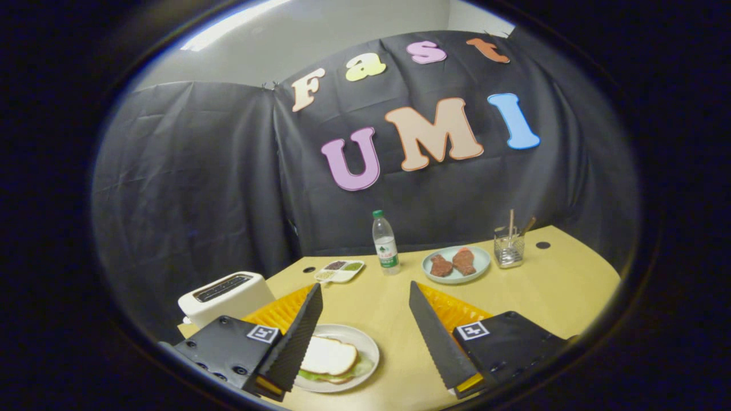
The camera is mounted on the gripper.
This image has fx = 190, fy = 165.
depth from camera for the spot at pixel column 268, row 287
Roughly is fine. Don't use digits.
thirty-four centimetres
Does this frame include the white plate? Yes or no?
yes
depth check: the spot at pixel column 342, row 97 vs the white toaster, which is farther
the spot at pixel column 342, row 97
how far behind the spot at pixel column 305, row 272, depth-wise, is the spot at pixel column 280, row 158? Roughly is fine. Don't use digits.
twenty-nine centimetres
